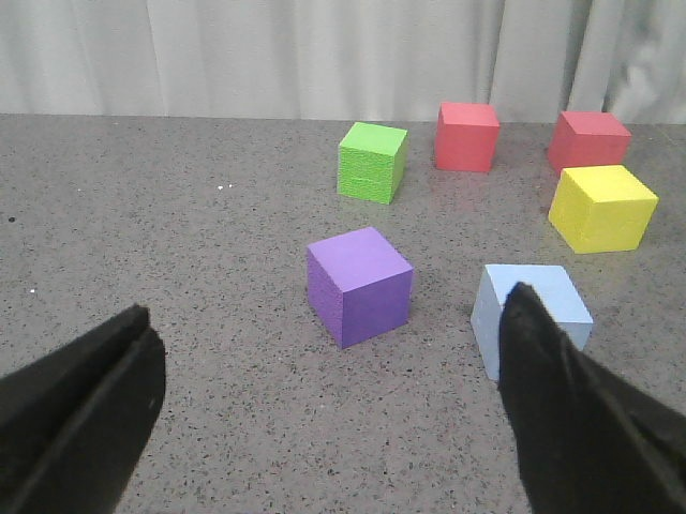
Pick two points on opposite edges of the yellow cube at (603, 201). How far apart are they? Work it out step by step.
Physical span ≈ 8.3 cm
Opposite edges: (601, 165), (606, 251)
Span in pixels = √((606 - 601)² + (251 - 165)²) = 86 px
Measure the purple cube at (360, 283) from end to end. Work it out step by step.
Physical span ≈ 8.3 cm
Opposite edges: (341, 234), (380, 333)
Span in pixels = √((380 - 341)² + (333 - 234)²) = 106 px
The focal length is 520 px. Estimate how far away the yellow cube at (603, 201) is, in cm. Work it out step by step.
Depth = focal length × physical span / span in pixels = 520 × 8.3 / 86 = 50.2 cm
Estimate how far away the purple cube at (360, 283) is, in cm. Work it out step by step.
Depth = focal length × physical span / span in pixels = 520 × 8.3 / 106 = 40.7 cm
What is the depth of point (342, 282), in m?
0.374
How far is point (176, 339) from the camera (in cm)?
40.6
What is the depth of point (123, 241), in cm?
50.3
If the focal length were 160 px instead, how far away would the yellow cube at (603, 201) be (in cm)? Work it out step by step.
Depth = focal length × physical span / span in pixels = 160 × 8.3 / 86 = 15.4 cm
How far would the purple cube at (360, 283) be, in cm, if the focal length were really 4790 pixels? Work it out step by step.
Depth = focal length × physical span / span in pixels = 4790 × 8.3 / 106 = 375.1 cm
